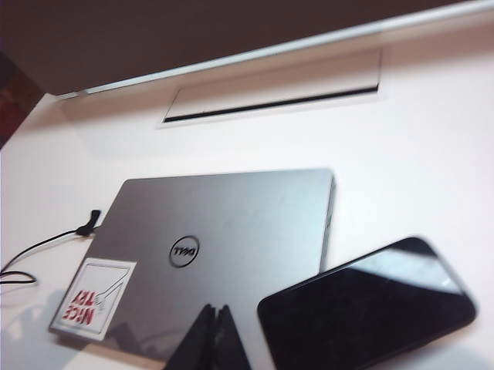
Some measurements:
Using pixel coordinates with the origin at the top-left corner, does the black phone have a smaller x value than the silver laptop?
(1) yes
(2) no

(2)

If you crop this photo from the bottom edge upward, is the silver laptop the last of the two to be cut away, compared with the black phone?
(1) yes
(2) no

(1)

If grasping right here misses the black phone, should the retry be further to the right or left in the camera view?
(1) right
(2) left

(1)

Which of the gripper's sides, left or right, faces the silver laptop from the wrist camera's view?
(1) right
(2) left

(2)

